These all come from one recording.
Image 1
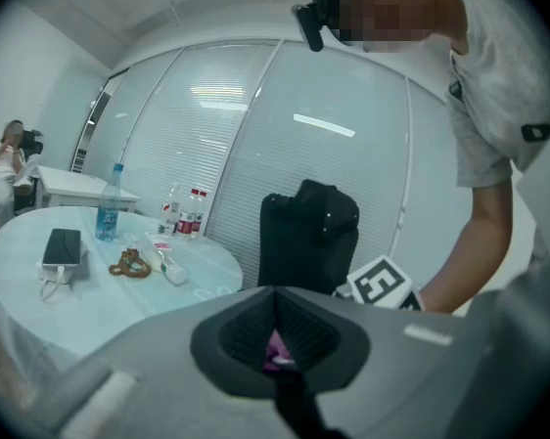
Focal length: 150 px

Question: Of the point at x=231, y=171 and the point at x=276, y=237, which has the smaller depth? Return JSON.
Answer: {"value": "point at x=276, y=237"}

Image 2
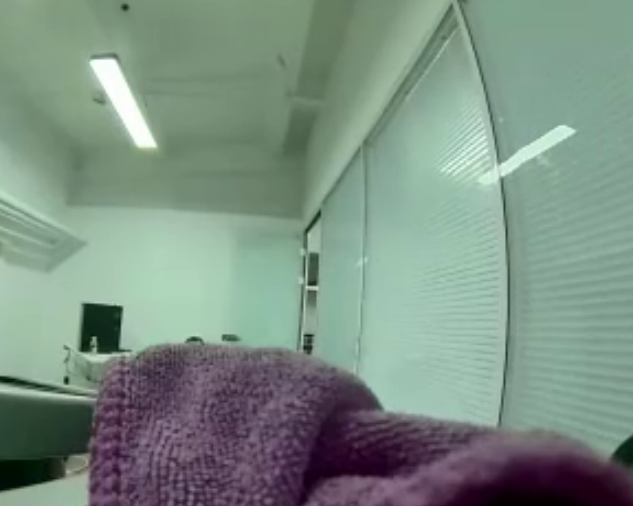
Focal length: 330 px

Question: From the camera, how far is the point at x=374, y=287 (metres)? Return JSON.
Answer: {"value_m": 1.863}

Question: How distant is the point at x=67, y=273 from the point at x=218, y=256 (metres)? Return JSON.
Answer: {"value_m": 1.986}

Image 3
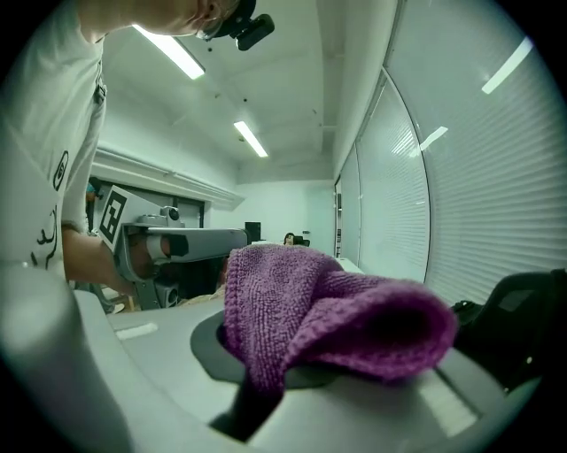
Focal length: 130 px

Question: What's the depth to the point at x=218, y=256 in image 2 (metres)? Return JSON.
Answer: {"value_m": 3.893}

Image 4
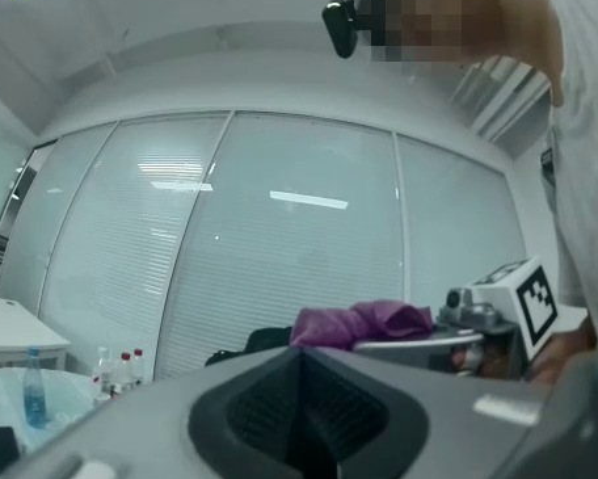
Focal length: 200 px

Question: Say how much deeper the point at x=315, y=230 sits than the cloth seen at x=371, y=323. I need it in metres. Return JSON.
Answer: {"value_m": 0.828}

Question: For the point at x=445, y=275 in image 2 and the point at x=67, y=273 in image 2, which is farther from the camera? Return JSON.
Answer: {"value": "point at x=67, y=273 in image 2"}

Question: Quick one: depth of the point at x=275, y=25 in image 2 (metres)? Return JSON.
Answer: {"value_m": 2.404}

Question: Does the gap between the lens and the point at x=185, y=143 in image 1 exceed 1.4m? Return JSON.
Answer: {"value": false}

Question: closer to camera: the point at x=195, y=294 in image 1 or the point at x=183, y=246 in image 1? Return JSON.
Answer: {"value": "point at x=195, y=294 in image 1"}

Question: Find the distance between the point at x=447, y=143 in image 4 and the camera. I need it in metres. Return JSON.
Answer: {"value_m": 1.255}

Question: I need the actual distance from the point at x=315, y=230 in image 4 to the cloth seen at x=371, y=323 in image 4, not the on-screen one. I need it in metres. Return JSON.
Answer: {"value_m": 0.836}

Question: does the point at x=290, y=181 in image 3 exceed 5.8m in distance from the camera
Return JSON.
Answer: {"value": false}

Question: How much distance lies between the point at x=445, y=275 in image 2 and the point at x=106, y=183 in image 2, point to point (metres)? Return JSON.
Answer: {"value_m": 4.194}

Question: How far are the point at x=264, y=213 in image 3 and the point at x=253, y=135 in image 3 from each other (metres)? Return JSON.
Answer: {"value_m": 2.293}

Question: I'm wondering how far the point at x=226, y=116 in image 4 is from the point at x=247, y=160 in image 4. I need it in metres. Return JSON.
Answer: {"value_m": 0.493}

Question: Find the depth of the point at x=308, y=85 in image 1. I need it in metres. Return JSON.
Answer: {"value_m": 0.798}

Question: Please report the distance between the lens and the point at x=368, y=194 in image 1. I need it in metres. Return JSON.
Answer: {"value_m": 0.793}

